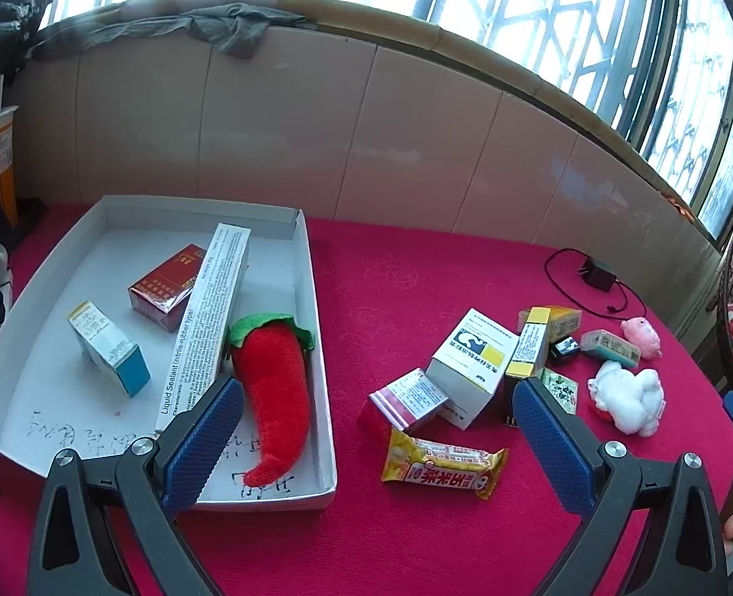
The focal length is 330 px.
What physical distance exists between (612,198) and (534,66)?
1.190 ft

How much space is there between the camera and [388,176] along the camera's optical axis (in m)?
0.434

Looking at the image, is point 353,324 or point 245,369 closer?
point 245,369

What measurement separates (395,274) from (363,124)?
19.9 cm

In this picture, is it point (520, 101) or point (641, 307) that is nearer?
point (520, 101)

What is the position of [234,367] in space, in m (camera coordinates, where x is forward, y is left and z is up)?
(0.196, 0.086, -0.045)

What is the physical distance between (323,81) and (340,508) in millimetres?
422

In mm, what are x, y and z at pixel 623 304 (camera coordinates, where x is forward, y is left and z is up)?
(490, -500, -15)

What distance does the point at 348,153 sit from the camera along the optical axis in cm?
39.9

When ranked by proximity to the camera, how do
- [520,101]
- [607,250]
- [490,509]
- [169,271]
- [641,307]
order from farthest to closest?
[607,250], [641,307], [520,101], [169,271], [490,509]

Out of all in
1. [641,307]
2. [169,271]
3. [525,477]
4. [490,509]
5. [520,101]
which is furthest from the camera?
[641,307]

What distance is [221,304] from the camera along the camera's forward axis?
7.61 inches

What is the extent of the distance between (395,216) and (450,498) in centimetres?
39.0

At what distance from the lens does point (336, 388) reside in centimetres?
23.9

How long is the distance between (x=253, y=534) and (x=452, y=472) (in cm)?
12.6

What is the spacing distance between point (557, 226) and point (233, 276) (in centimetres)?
61.8

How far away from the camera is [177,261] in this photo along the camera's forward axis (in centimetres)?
25.7

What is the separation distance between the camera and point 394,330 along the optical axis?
0.306 metres

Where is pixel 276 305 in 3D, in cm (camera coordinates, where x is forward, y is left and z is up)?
(28.5, 8.1, -0.7)

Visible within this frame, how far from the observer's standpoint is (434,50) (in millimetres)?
346

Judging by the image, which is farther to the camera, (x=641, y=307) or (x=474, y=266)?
(x=641, y=307)

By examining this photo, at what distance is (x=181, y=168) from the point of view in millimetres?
348

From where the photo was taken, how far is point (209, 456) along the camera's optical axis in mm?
82
